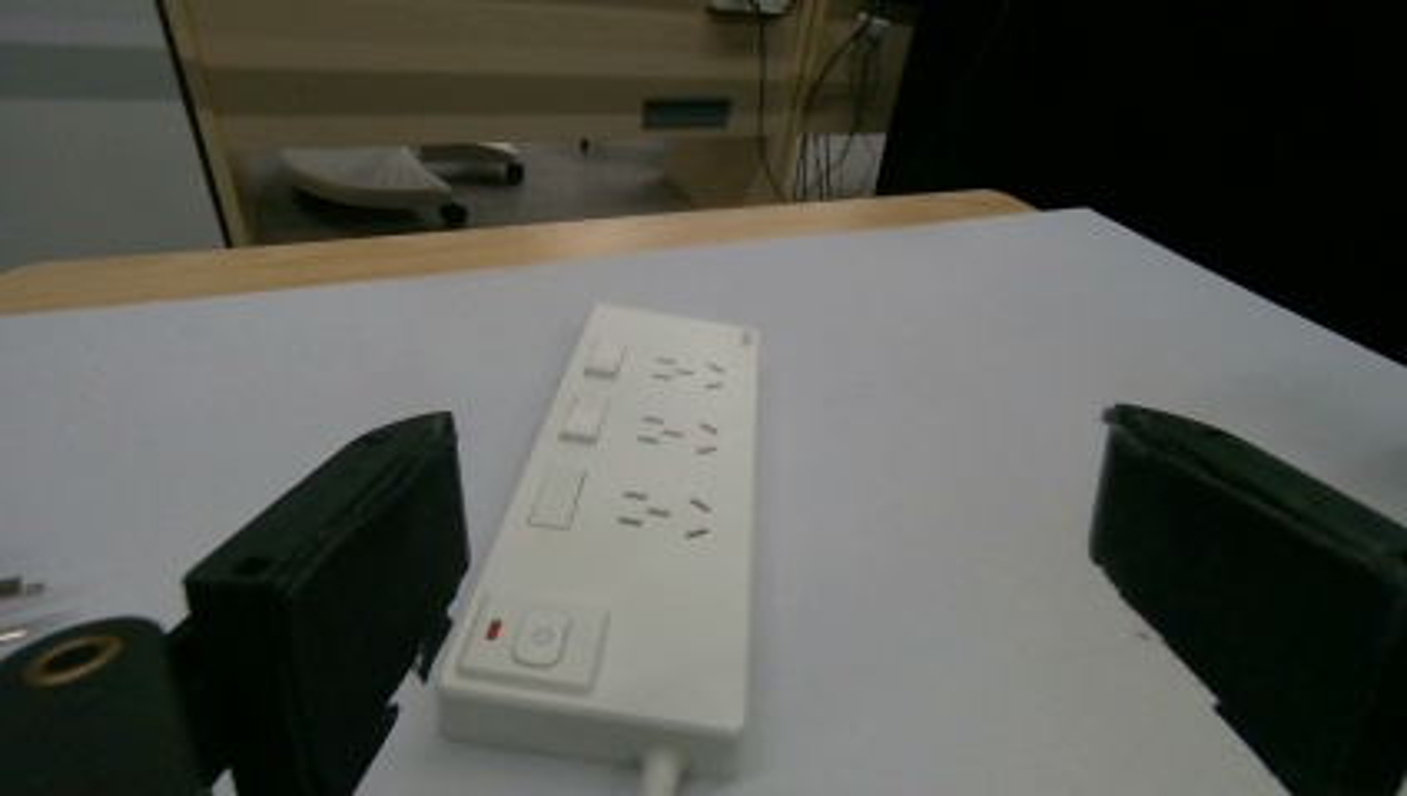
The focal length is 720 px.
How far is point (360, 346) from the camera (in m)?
0.347
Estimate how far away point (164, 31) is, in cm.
107.2
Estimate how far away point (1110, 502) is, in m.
0.088
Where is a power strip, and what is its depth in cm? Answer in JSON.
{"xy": [592, 671], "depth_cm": 20.2}
